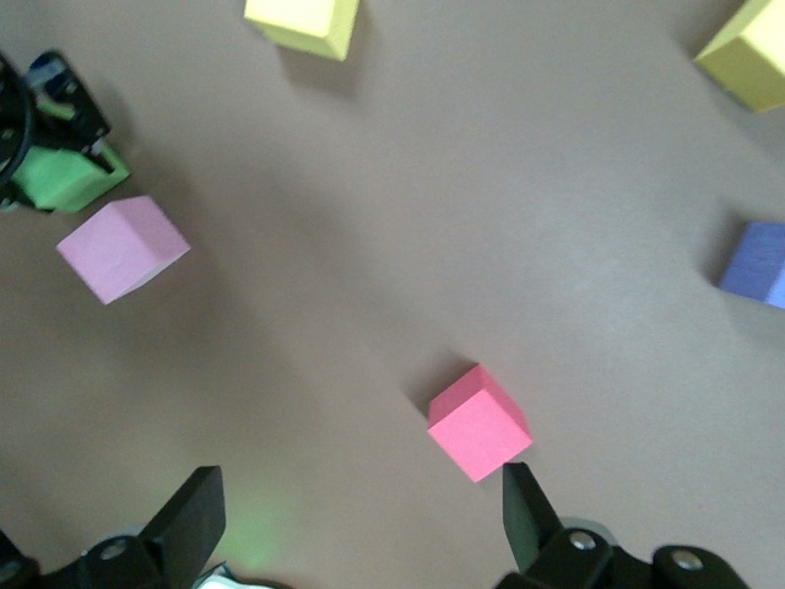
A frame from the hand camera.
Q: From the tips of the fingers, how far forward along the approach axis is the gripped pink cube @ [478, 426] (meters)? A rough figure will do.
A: approx. 0.21 meters
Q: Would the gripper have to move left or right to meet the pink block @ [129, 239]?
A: left
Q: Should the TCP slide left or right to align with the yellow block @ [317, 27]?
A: left
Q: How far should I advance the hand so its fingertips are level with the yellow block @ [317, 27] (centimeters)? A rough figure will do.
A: approx. 20 centimeters
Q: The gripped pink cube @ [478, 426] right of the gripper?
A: yes
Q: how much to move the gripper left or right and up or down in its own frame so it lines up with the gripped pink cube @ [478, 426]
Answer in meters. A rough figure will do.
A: 0.08 meters right / 0.07 meters down
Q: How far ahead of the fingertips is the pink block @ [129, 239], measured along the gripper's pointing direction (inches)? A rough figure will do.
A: approx. 9 inches
